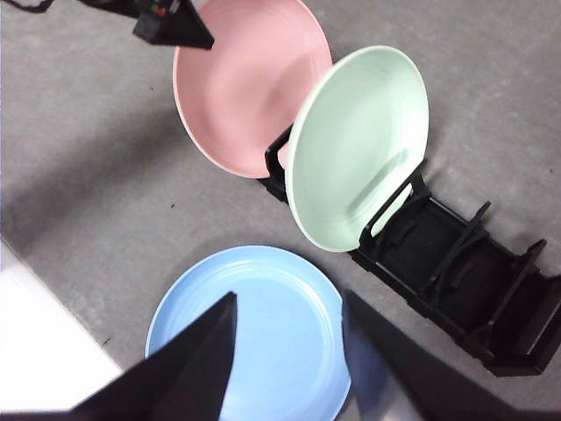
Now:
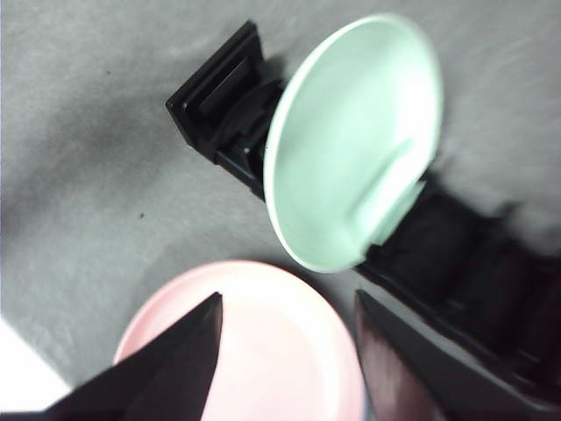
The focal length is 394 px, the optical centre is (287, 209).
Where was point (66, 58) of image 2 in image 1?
[116, 74]
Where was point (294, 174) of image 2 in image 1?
[307, 167]
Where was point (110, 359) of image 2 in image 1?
[138, 322]
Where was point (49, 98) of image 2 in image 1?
[100, 106]
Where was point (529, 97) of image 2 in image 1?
[506, 128]
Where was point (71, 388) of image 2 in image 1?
[100, 346]
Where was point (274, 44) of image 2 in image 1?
hidden
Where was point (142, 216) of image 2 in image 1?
[173, 206]
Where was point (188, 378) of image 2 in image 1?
on the gripper
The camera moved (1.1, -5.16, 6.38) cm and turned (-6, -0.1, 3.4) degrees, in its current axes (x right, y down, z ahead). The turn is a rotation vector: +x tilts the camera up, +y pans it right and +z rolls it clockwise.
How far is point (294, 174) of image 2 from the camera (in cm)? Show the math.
In image 1: (307, 167)
Lens distortion: small
Without the rotation = (307, 167) rotated by (6, 0.1, -3.4) degrees = (304, 124)
Shift in y = 124 − 174 = -50 px
Pixels from centre = 124 − 209 = -85 px
Depth = (focal length × move down − pixels from centre × move ahead) ÷ shift = (394 × (-5.16) − (-85) × 6.38) ÷ (-50) = (-2033.04 − (-542.3)) ÷ (-50) = -1490.74 ÷ (-50) = 29.8 cm
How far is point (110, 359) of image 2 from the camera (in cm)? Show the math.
In image 1: (138, 322)
Lens distortion: small
Without the rotation = (138, 322) rotated by (6, 0.1, -3.4) degrees = (148, 287)
Shift in y = 287 − 359 = -72 px
Pixels from centre = 287 − 209 = 78 px
Depth = (focal length × move down − pixels from centre × move ahead) ÷ shift = (394 × (-5.16) − 78 × 6.38) ÷ (-72) = (-2033.04 − 497.64) ÷ (-72) = -2530.68 ÷ (-72) = 35.1 cm
